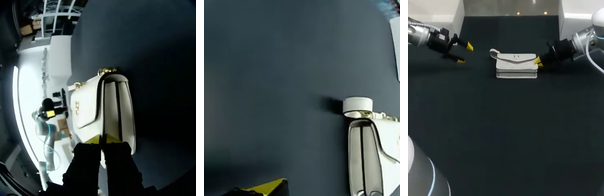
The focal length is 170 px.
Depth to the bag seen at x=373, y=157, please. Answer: 8.8 inches.
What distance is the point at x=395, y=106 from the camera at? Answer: 18.7 inches.
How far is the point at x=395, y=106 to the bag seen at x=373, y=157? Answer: 12.7 inches.
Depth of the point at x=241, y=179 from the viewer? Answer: 5.6 inches.
